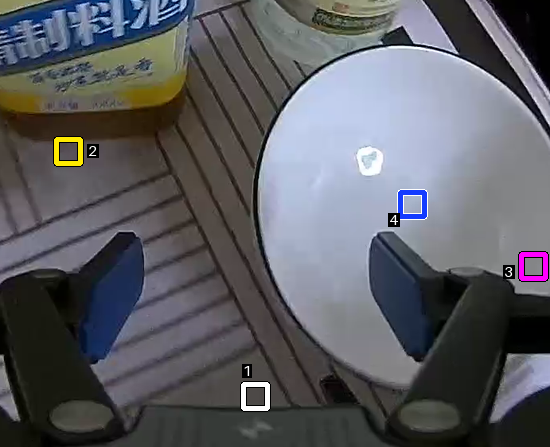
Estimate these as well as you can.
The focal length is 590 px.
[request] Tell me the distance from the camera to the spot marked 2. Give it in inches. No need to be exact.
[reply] Roughly 9 inches.
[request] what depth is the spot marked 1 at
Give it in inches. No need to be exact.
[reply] Roughly 9 inches.
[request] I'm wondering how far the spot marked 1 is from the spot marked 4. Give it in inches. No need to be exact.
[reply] Roughly 4 inches.
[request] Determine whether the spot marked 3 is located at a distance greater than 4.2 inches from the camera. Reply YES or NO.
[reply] YES.
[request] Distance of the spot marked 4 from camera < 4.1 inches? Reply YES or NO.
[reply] NO.
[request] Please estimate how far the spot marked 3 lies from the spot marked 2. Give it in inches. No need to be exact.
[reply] Roughly 7 inches.
